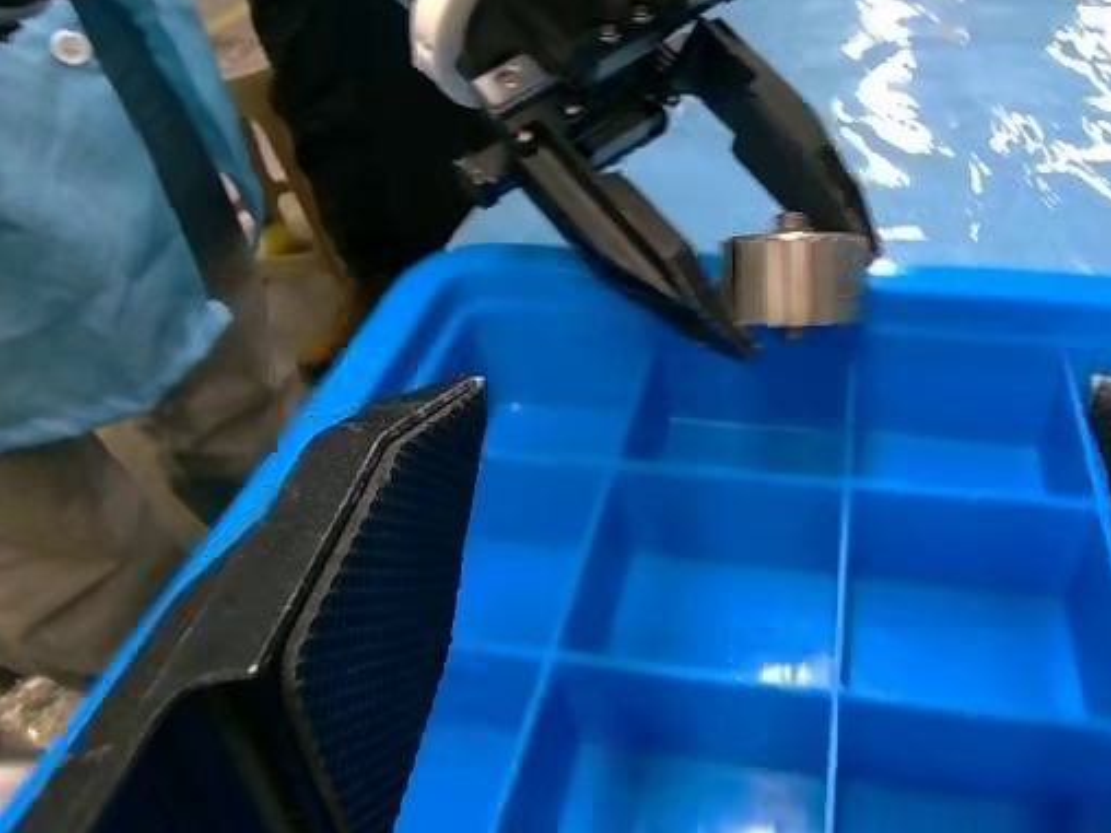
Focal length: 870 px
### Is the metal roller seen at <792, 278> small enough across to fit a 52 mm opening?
yes

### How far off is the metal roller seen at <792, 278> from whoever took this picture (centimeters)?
It's about 20.0 cm away.

